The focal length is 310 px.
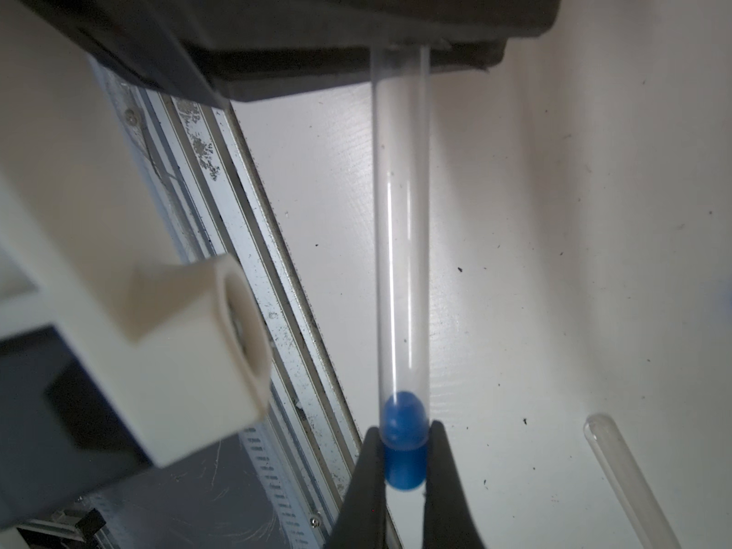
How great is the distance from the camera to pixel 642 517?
18.1 cm

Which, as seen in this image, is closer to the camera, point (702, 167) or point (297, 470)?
point (702, 167)

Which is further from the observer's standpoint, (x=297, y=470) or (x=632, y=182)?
(x=297, y=470)

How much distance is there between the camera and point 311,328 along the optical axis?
238mm

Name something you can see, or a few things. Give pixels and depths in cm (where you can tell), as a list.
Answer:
- gripped stopper (405, 468): 8.4 cm
- held tube (401, 237)

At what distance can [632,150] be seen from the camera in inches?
5.11

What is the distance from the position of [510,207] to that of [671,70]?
8.1 cm

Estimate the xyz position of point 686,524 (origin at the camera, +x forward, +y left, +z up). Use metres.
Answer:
(0.172, -0.196, -0.143)

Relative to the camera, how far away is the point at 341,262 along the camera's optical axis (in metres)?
0.210

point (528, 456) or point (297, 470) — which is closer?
point (528, 456)

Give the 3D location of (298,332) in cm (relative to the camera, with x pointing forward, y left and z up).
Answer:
(24.5, 5.0, -4.2)

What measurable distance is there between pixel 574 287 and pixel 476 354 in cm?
6.8

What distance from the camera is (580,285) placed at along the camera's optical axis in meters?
0.155

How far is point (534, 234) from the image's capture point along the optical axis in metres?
0.157

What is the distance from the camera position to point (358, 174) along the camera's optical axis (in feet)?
0.609

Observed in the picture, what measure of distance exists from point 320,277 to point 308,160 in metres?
0.073

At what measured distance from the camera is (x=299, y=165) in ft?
0.657

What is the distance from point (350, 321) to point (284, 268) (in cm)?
6.0
